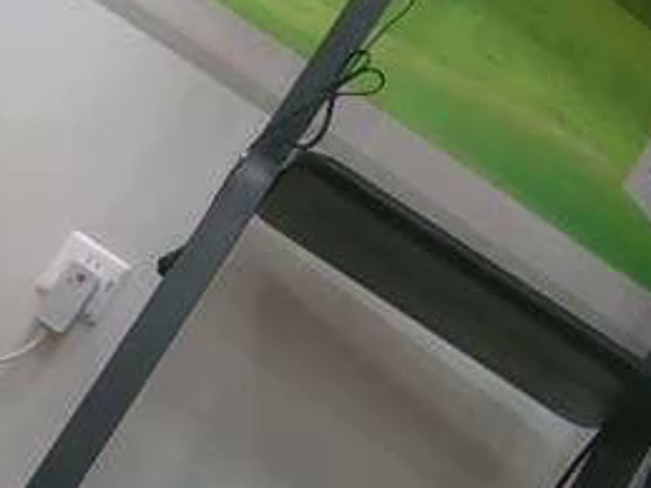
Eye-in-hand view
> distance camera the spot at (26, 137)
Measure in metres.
1.176
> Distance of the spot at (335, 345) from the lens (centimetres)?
123.9
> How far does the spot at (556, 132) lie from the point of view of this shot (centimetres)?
134.5
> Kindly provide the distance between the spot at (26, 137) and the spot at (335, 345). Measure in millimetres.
460
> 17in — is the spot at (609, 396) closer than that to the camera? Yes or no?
No.
